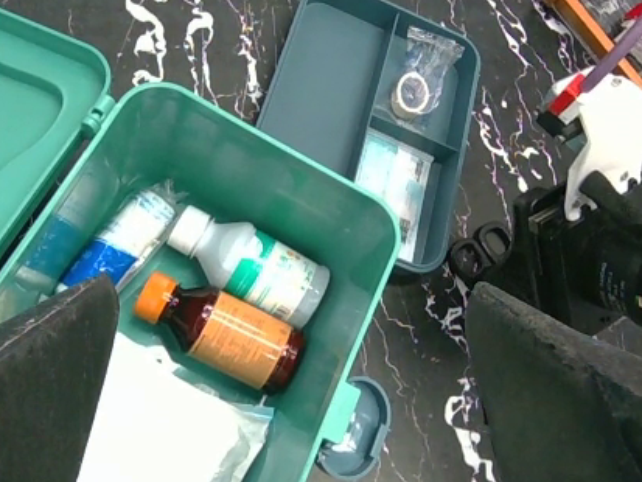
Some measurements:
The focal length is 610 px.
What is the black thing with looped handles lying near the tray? A pair of scissors.
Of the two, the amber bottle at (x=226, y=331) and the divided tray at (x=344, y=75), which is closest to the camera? the amber bottle
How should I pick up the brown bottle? Grip it gently around its body and keep it steady, after checking that the cap is closed tightly.
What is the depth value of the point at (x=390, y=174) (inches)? ~18.3 in
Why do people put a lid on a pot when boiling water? A lid traps heat and steam, so the water boils faster and uses less energy.
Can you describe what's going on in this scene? A green plastic box sits open on a dark marbled surface, holding bottles and plastic-wrapped items. Beside it is a grey-green compartment tray with small packaged supplies, and dark gripper jaws reach in from both sides. Some black equipment is at the right.
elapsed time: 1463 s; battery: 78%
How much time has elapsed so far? The elapsed time is 1463 seconds.
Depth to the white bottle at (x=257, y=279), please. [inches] ~14.4 in
